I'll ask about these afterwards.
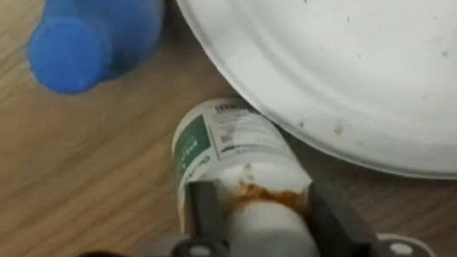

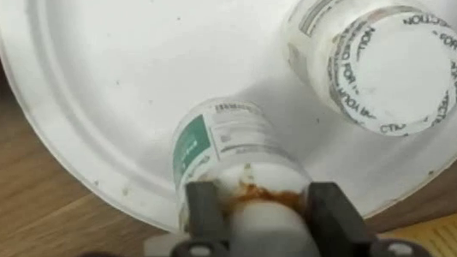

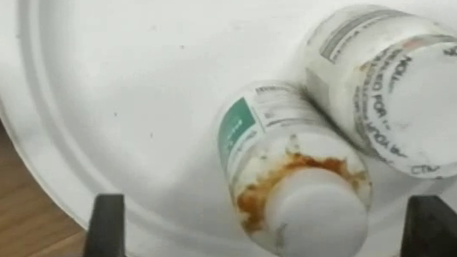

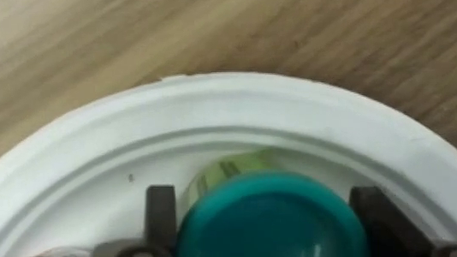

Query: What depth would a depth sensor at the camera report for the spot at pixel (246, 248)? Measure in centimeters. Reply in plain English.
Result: Somewhere near 15.8 centimeters.
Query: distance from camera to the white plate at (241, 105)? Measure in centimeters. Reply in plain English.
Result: It's roughly 18.3 centimeters from the lens.
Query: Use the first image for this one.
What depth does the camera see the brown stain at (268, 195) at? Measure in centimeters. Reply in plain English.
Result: Maybe 16.9 centimeters.
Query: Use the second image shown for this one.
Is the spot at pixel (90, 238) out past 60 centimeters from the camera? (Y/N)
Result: N
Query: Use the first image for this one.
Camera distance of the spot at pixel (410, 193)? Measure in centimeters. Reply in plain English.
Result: Its depth is about 25.9 centimeters.
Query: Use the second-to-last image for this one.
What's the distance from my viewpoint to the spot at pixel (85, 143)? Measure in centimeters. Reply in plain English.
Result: Approximately 24.8 centimeters.
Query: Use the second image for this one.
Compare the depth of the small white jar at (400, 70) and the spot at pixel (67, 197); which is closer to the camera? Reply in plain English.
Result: That would be the small white jar at (400, 70).
